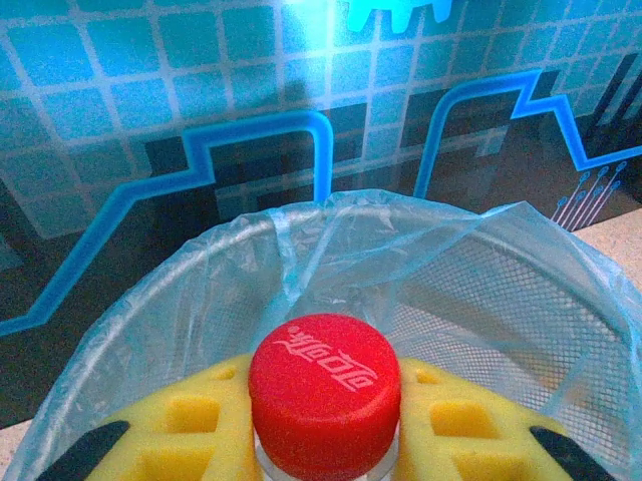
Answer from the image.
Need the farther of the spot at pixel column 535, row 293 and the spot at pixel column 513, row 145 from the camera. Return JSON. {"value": "spot at pixel column 513, row 145"}
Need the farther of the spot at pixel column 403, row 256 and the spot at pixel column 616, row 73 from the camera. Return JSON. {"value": "spot at pixel column 616, row 73"}
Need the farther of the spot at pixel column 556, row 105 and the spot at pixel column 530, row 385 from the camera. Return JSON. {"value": "spot at pixel column 556, row 105"}
